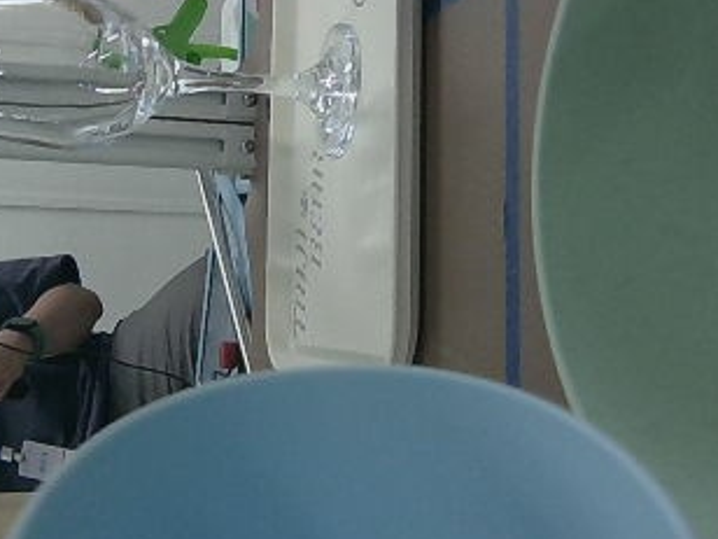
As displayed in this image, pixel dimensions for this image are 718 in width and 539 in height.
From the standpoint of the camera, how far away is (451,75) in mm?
431

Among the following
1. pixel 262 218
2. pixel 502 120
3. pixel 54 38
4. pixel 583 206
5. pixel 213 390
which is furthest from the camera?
pixel 262 218

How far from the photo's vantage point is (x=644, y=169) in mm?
235

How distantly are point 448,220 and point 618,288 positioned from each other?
0.658ft

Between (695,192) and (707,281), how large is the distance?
0.74 inches

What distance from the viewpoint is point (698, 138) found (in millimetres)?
234

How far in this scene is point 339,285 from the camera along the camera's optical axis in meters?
0.558

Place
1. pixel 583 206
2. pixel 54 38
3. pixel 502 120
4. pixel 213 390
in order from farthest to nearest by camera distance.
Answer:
pixel 54 38, pixel 502 120, pixel 583 206, pixel 213 390

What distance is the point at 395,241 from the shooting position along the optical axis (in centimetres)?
44.7

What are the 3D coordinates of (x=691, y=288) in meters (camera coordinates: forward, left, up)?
(0.232, -0.068, -0.003)

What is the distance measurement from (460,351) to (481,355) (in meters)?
0.019

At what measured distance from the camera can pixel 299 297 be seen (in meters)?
0.624

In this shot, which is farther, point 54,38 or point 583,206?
point 54,38

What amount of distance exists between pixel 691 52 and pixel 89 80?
33.4 cm

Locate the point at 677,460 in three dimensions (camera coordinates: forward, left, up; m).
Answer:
(0.211, -0.058, -0.035)

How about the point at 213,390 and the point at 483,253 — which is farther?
the point at 483,253

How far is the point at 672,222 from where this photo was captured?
0.234 meters

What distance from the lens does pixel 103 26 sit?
1.642ft

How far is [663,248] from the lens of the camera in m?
0.234

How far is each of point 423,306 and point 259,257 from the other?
28.7cm

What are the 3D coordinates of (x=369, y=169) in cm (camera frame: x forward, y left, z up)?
(51.3, -0.5, 4.7)

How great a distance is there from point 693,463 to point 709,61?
8.2cm

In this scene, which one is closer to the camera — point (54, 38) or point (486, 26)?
point (486, 26)
